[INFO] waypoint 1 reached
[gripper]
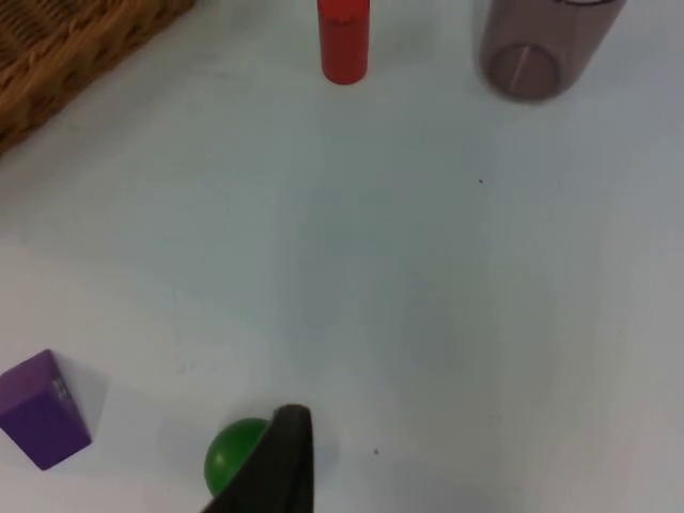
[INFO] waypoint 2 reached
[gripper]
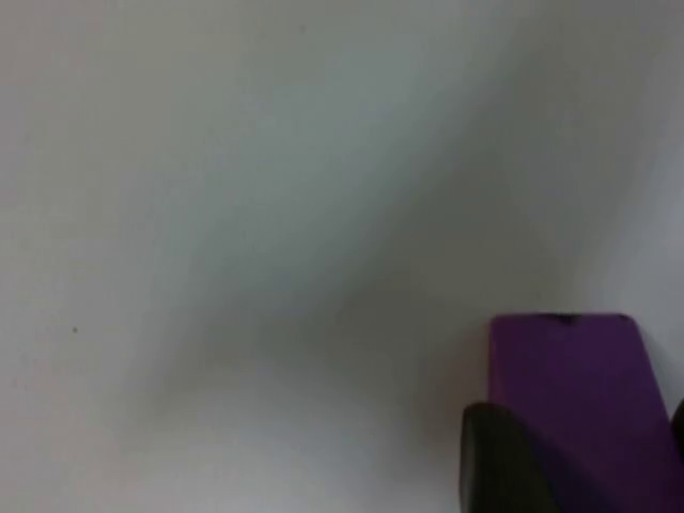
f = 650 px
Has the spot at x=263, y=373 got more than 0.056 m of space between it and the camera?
Yes
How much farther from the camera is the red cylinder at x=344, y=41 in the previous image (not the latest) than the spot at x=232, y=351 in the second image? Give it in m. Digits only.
0.246
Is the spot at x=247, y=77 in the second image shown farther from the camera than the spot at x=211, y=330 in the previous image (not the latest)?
No
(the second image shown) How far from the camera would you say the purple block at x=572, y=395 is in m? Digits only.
0.115
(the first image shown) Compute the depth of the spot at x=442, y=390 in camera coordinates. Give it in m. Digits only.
0.349
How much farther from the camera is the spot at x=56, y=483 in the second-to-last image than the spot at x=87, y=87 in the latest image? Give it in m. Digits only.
0.217
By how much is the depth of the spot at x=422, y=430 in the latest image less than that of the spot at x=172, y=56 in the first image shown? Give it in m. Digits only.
0.292
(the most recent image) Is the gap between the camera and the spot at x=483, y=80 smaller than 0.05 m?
No
